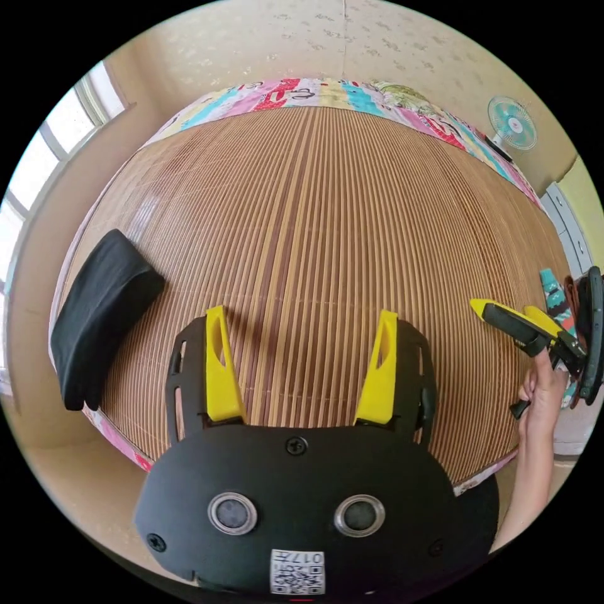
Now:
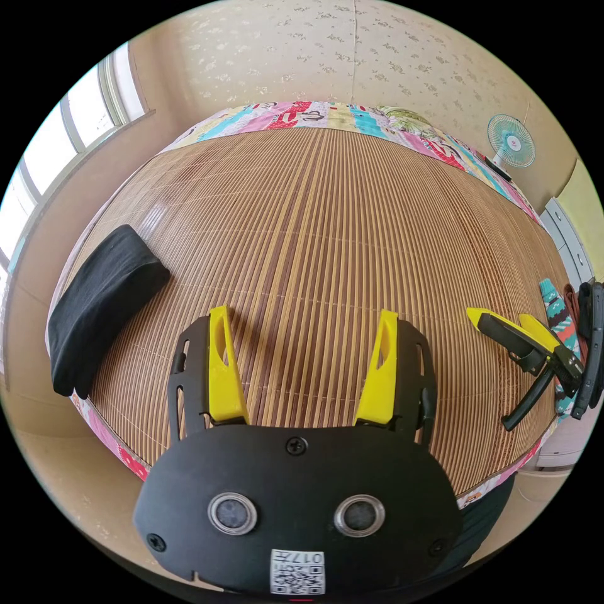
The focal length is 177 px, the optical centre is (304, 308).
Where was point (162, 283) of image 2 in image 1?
[158, 291]
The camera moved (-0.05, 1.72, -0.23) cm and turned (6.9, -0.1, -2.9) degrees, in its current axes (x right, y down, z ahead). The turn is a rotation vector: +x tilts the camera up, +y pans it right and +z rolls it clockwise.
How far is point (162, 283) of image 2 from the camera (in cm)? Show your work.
In image 1: (158, 291)
Lens distortion: too large to triangulate
Depth ≈ 13.7 cm
